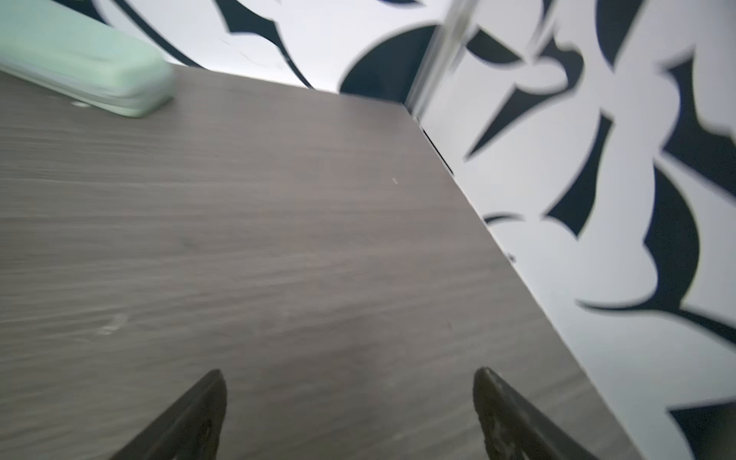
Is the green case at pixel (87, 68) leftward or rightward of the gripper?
left
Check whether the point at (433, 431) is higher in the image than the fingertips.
no
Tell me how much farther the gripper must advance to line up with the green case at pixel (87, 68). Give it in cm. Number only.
18
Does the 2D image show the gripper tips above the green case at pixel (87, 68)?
no
